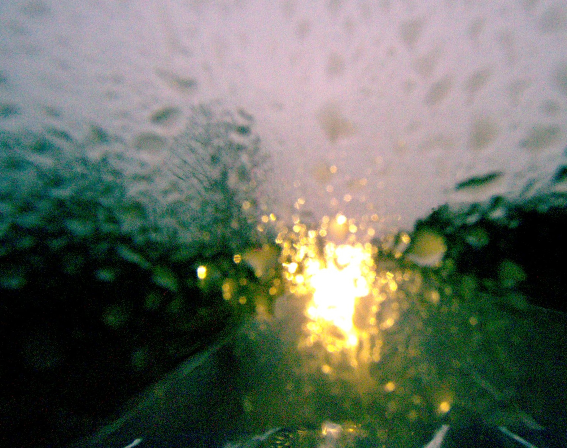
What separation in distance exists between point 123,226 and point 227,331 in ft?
218

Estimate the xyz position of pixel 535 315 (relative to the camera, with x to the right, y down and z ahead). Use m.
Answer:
(6.95, 2.48, 7.86)

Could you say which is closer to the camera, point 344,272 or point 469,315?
point 469,315

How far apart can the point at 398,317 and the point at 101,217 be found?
48.1 meters

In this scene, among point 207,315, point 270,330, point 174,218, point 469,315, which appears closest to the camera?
point 270,330

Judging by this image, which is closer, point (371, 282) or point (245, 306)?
point (245, 306)

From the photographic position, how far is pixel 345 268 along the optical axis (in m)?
23.1

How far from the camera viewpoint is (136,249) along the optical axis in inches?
2797

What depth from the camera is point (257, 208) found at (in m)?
25.9

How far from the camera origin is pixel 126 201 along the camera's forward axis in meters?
70.8

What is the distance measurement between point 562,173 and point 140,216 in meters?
69.0

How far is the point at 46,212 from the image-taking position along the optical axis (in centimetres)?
2160

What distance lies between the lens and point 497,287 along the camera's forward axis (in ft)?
49.1

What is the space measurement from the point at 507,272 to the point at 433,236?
21085mm

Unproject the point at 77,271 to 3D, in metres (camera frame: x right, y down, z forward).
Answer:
(-24.47, 6.10, 43.98)

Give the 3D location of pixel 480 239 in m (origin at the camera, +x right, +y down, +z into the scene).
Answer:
(15.12, 1.14, 23.14)

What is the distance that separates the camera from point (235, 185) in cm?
2693

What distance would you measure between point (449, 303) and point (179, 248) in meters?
73.4

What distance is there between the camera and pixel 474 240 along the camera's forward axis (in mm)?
24359

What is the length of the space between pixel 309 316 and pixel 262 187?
80.4 ft

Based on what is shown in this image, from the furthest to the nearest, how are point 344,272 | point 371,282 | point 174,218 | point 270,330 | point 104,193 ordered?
1. point 174,218
2. point 104,193
3. point 344,272
4. point 371,282
5. point 270,330

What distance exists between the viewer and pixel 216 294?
16899 millimetres

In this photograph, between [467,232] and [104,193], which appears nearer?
[467,232]
